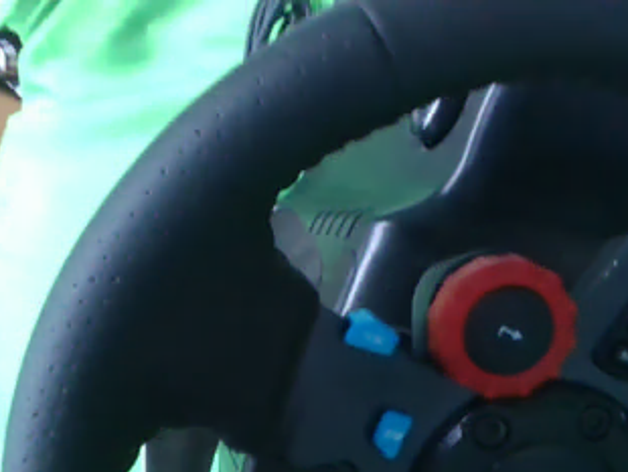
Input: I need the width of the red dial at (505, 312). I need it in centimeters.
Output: 4 cm.
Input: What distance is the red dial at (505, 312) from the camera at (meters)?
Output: 0.22 m.
